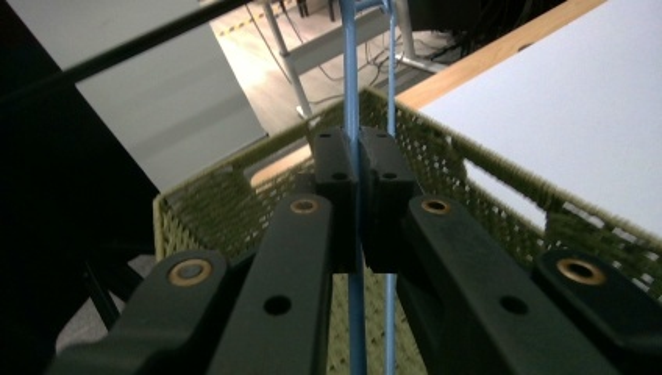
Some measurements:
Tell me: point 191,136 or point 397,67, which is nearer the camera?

Point 191,136 is nearer.

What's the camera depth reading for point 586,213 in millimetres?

Depth: 186mm.

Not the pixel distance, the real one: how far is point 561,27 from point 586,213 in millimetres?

610mm

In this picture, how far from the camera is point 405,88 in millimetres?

It's roughly 1926mm from the lens.

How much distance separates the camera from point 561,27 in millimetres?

I'd say 625mm.

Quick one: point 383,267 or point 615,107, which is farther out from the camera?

I think point 615,107.

